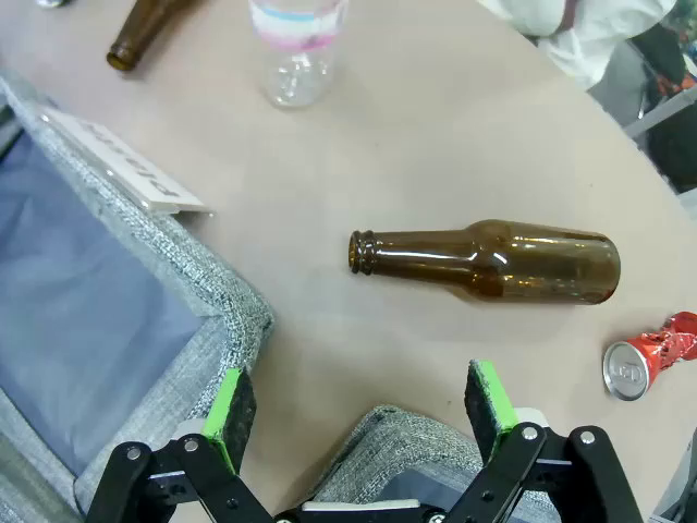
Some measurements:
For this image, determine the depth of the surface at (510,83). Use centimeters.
Around 30.2 cm.

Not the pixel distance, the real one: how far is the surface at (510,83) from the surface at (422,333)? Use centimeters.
Around 23.1 cm.

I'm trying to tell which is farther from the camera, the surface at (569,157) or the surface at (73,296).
The surface at (569,157).

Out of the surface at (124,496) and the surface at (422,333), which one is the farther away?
The surface at (422,333).

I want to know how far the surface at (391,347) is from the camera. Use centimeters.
Around 26.0 cm.

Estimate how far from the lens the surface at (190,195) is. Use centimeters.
Around 24.1 cm.

